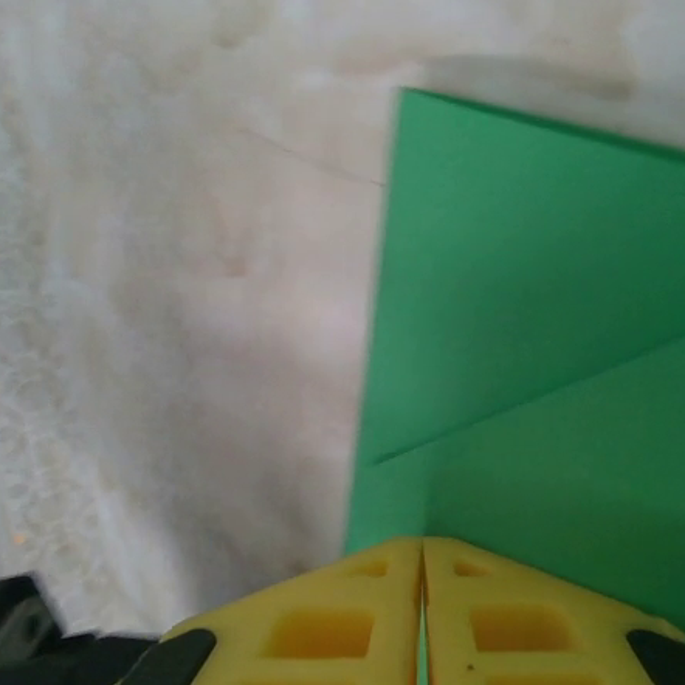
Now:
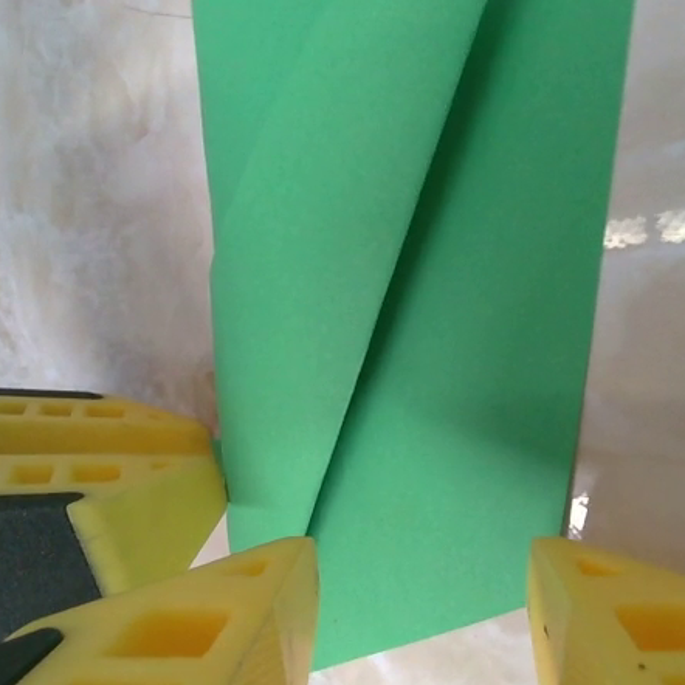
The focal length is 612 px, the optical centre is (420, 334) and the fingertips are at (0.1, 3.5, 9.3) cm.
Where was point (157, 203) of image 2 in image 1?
[244, 353]
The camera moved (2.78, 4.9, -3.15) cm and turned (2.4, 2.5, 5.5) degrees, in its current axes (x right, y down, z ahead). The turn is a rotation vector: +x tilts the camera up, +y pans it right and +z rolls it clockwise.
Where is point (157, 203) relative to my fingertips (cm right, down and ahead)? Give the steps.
Match in image 1: (244, 353)
Lens distortion: small
With the camera's turn undone = (244, 353) rotated by (-2.4, -2.5, -5.5) degrees = (218, 397)
Shift in y = 397 − 203 = 194 px
Pixels from centre = 397 − 334 = 63 px
Depth = (focal length × move down − pixels from centre × move ahead) ÷ shift = (612 × 4.9 − 63 × (-3.15)) ÷ 194 = (2998.8 − (-198.45)) ÷ 194 = 3197.25 ÷ 194 = 16.5 cm
Right of the camera = (x − centre x) × depth ÷ focal length = (157 − 420) × 16.5 ÷ 612 = -7.1 cm
Down from the camera = (y − centre y) × depth ÷ focal length = (203 − 334) × 16.5 ÷ 612 = -3.5 cm
From the fingertips = (right, down, depth) − fingertips = (-7.1, -3.5, 16.5) − (0.1, 3.5, 9.3) = (-7.2, -7.0, 7.2) cm
Between the fingers? no
